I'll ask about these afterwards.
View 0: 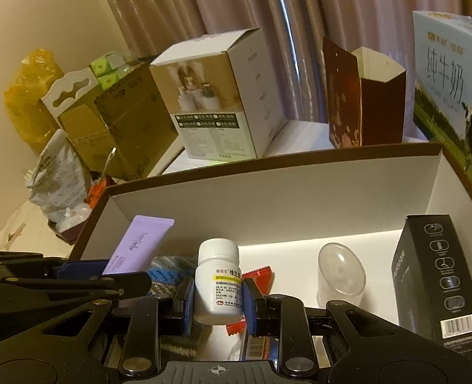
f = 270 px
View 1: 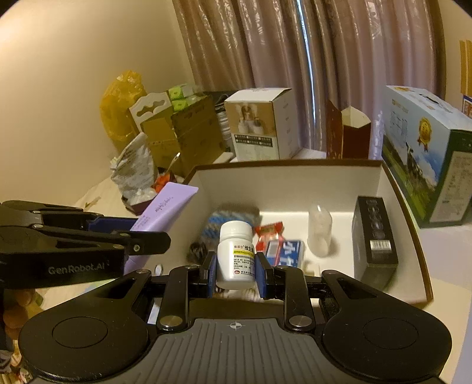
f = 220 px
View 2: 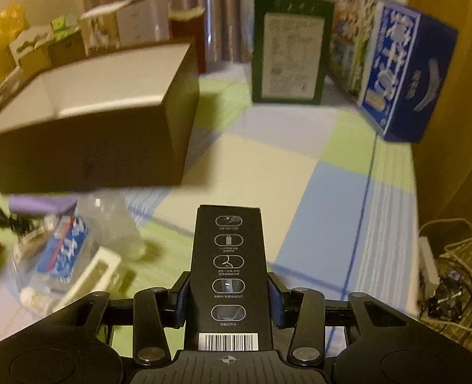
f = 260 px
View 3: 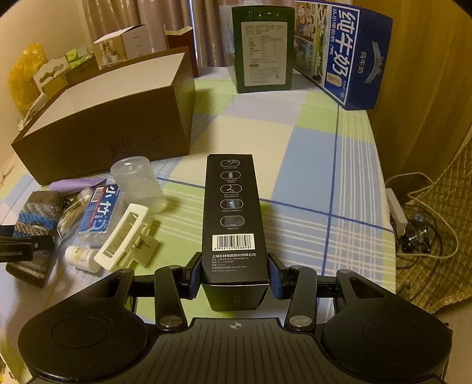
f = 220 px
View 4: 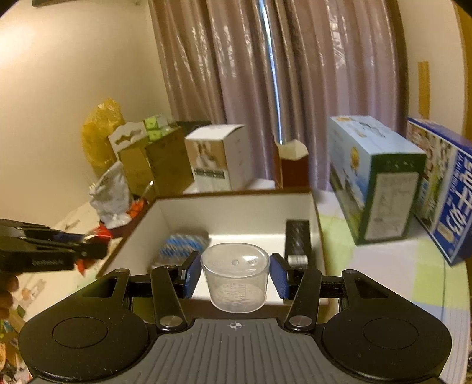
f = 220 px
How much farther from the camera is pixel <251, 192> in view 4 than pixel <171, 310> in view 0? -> 33.6 centimeters
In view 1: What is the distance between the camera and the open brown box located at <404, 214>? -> ~21.8 centimeters
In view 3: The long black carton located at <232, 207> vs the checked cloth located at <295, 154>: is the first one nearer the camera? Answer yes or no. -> yes
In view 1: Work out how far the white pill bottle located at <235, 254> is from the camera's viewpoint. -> ~13.1 centimeters
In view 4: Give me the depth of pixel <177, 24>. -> ~127.8 centimeters
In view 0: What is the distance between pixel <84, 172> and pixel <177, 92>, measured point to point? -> ~76.3 centimeters
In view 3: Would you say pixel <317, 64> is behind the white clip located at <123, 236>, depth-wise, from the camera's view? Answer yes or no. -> yes
